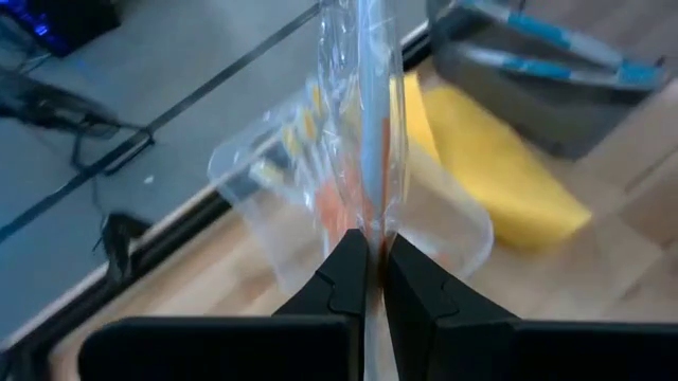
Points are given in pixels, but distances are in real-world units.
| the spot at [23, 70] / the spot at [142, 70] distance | 1.1 m. |
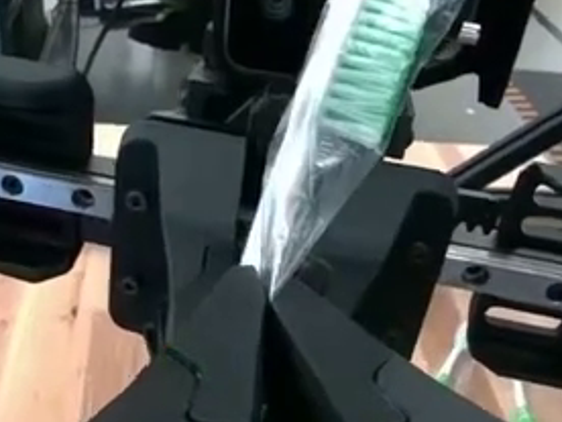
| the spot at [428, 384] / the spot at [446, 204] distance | 0.1 m. |
